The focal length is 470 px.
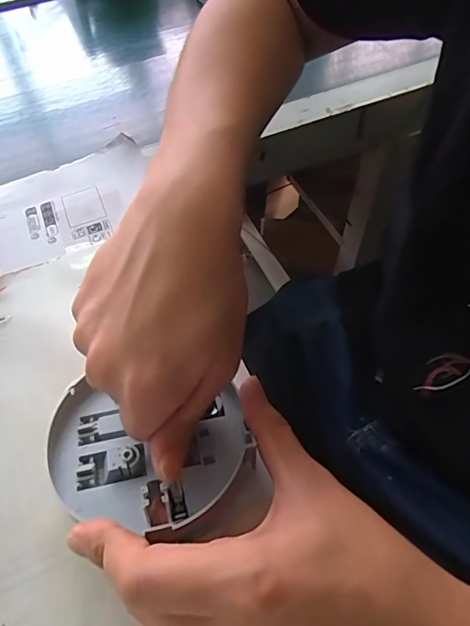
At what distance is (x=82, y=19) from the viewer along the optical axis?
1.995ft

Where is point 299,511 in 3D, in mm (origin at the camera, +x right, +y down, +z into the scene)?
(26, 81, 218)

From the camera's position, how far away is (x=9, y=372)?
313 millimetres

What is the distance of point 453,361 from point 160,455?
20.4 centimetres

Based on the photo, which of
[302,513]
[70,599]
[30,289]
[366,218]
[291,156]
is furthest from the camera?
[366,218]

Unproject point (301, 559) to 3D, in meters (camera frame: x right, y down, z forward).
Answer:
(0.024, 0.091, 0.199)

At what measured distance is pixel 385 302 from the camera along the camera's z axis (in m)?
0.385

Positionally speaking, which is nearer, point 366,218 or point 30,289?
point 30,289

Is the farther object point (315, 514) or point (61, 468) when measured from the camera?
point (61, 468)

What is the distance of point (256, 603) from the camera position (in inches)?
7.43

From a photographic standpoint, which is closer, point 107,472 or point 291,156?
point 107,472

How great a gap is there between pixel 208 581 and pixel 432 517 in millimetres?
227

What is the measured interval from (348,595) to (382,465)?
0.677 feet

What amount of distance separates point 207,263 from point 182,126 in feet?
0.277

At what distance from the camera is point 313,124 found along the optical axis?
446mm

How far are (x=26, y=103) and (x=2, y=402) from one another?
83.5 centimetres

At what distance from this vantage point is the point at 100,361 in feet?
0.725

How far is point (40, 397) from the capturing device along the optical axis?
0.303 metres

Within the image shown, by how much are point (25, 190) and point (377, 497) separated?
378 millimetres

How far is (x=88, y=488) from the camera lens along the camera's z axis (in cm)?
25.0

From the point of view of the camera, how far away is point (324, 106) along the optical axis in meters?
0.457

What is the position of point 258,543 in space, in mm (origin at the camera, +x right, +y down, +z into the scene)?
(8, 88, 203)

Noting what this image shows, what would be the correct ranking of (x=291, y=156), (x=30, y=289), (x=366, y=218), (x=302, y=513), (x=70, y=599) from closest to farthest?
(x=302, y=513) < (x=70, y=599) < (x=30, y=289) < (x=291, y=156) < (x=366, y=218)
